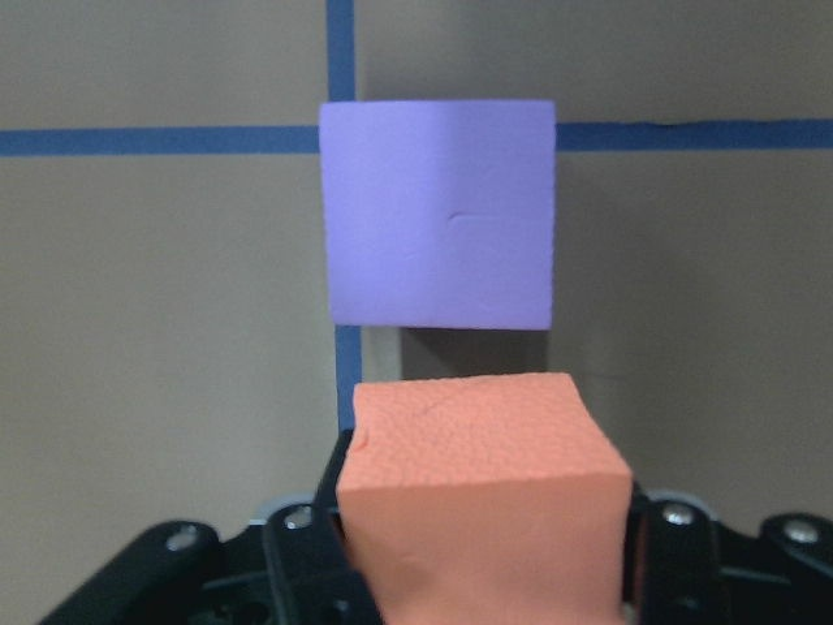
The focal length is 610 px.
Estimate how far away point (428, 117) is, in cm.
15.7
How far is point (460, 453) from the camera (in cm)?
12.4
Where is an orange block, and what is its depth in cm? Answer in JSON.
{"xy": [484, 503], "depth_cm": 11.5}
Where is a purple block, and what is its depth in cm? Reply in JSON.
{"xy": [440, 214], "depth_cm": 16.0}
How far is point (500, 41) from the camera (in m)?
0.211
